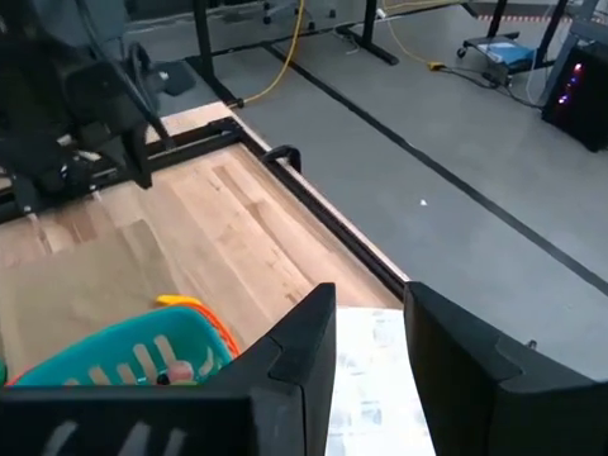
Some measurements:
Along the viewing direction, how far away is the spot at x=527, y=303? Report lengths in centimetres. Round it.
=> 178 cm from the camera.
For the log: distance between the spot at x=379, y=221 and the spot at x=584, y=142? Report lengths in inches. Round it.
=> approx 69 in
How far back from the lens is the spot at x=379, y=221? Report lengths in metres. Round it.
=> 2.14 m from the camera.
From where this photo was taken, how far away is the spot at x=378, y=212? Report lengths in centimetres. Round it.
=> Roughly 219 cm from the viewpoint.
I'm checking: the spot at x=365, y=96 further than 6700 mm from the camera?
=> nope
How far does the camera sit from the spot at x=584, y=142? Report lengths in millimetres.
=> I'd say 2705 mm.
